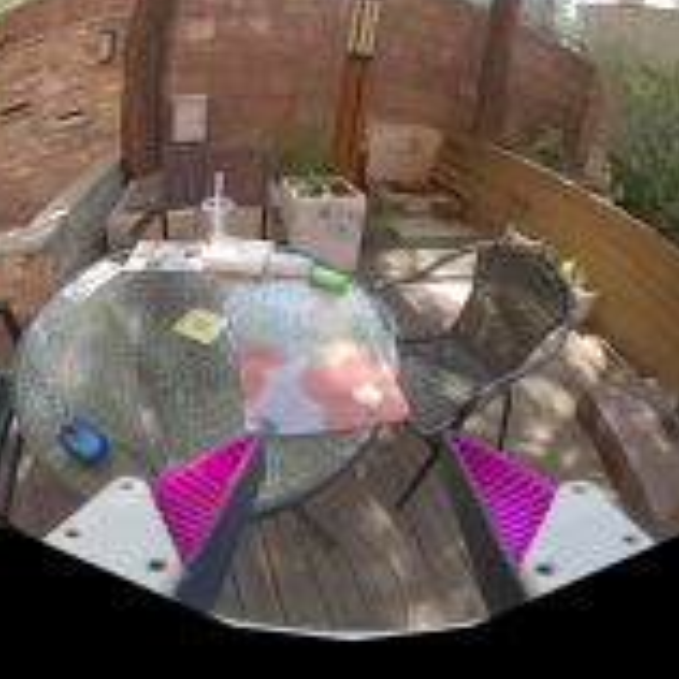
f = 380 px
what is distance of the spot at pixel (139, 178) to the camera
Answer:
about 279.3 cm
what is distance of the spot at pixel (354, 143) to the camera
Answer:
about 235.6 cm
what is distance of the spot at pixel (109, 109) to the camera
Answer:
about 239.6 cm
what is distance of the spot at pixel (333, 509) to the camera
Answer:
about 117.4 cm
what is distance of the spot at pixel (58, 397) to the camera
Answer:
about 49.6 cm
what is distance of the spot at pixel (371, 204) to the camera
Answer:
about 313.0 cm
